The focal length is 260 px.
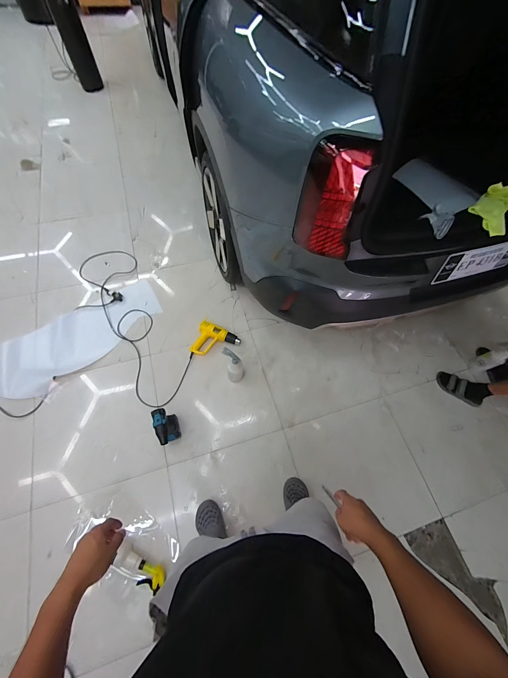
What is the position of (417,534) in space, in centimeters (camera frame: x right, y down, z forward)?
(73.3, 87.6, 117.2)

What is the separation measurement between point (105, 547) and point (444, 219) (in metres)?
1.291

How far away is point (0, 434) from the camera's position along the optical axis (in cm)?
132.1

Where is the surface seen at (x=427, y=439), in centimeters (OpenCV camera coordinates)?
(92.0, 53.3, 138.3)

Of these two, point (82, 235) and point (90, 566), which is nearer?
point (90, 566)

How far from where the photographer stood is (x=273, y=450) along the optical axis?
1.315 metres

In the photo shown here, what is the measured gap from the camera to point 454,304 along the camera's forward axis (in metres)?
1.571

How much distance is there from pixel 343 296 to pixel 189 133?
113.1 centimetres

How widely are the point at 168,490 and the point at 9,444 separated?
0.888 metres

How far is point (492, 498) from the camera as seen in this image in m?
1.238

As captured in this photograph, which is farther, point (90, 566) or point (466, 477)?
point (466, 477)

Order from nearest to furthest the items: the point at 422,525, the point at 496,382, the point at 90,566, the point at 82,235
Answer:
1. the point at 90,566
2. the point at 422,525
3. the point at 496,382
4. the point at 82,235

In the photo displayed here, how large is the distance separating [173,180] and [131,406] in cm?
158.5

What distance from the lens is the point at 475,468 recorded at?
4.275ft

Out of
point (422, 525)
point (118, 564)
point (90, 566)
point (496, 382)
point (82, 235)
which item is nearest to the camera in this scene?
point (90, 566)

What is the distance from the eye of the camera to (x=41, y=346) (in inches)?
56.07

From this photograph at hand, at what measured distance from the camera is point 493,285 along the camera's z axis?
1.252 m

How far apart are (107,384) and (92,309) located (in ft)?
1.485

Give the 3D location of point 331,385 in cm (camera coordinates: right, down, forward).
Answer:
(44.1, 26.5, 147.3)

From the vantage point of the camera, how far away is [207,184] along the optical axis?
1424mm

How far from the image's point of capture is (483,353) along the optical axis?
1483 millimetres

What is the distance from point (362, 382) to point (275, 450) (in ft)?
1.984

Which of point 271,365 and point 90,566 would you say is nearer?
point 90,566
